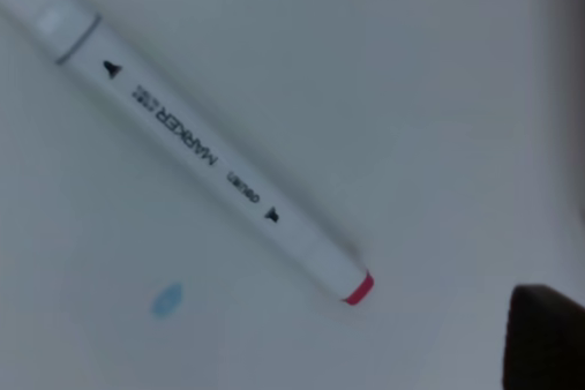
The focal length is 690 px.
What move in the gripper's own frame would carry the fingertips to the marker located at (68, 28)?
42 millimeters left, then 36 millimeters up, then 76 millimeters forward

